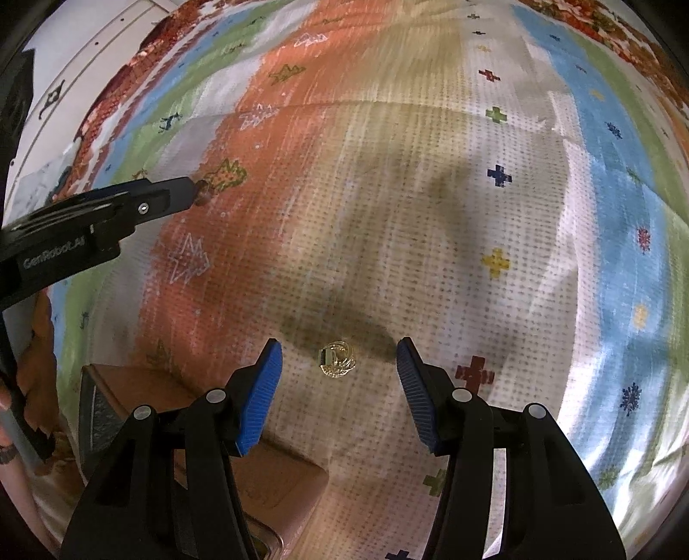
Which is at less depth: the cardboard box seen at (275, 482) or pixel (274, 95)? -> cardboard box seen at (275, 482)
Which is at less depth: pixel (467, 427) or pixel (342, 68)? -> pixel (467, 427)
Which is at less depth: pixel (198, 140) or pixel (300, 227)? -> pixel (300, 227)
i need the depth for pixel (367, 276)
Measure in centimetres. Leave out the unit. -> 13.5
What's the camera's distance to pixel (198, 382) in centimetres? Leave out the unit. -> 14.3
